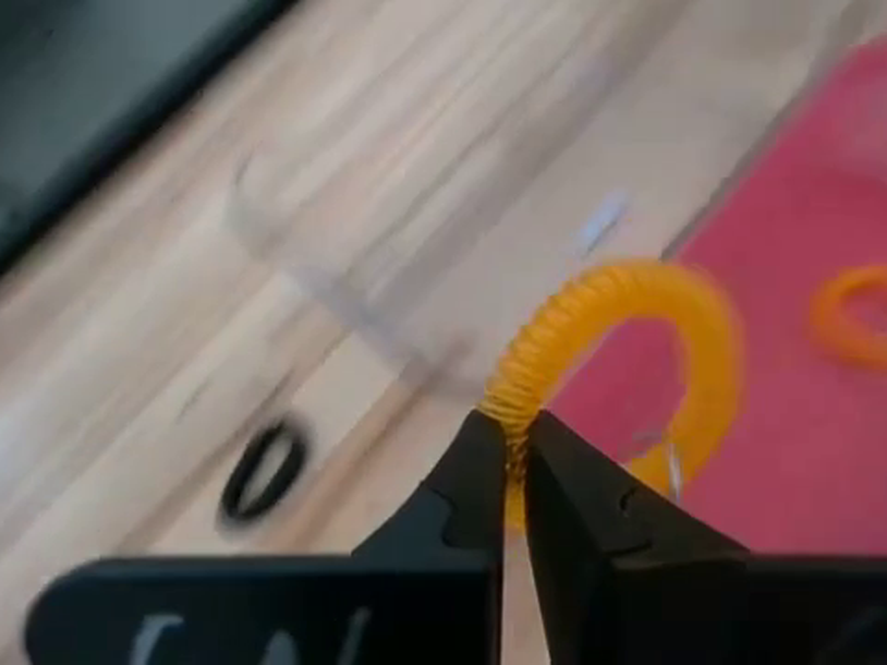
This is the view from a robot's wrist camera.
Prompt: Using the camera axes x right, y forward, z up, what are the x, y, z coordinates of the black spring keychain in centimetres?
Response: (-11.2, 30.8, -8.9)

